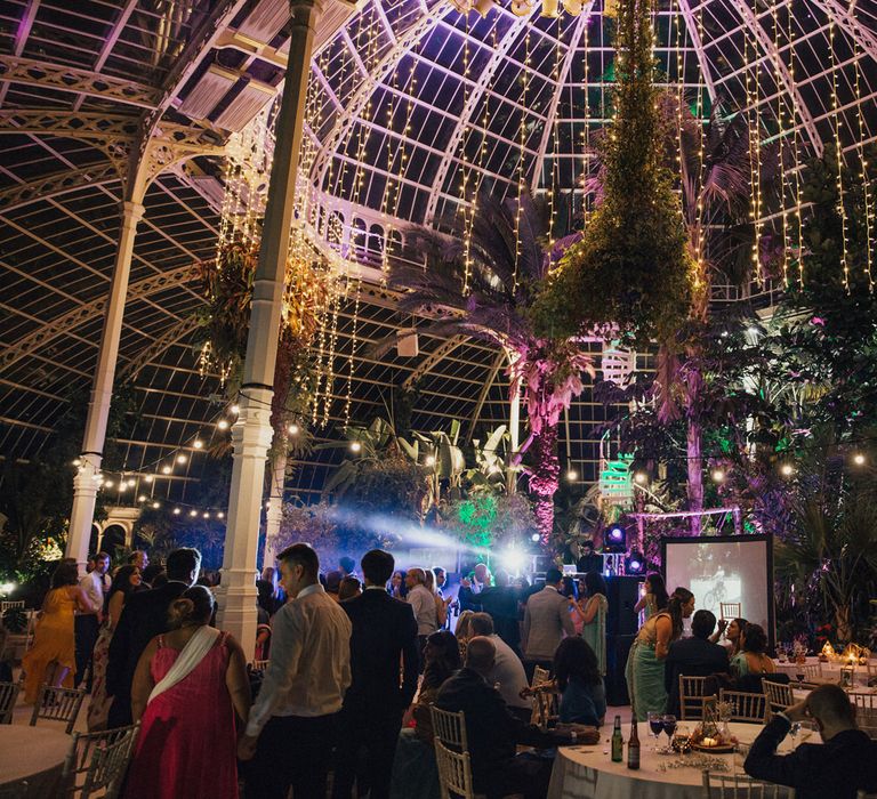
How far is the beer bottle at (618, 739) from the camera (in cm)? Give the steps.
Opposite edges: (618, 715), (617, 763)
True span ≈ 22.7 cm
Span in the image = √((618 − 617)² + (763 − 715)²) = 48 px
Focal length ≈ 900 px
Distance from the camera = focal length × true span ÷ span in the image = 900 × 22.7 ÷ 48 = 425.6 cm
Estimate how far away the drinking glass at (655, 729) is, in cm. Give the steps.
Opposite edges: (657, 713), (656, 751)
True span ≈ 20.2 cm
Span in the image = √((657 − 656)² + (751 − 713)²) = 38 px
Distance from the camera = focal length × true span ÷ span in the image = 900 × 20.2 ÷ 38 = 478.4 cm
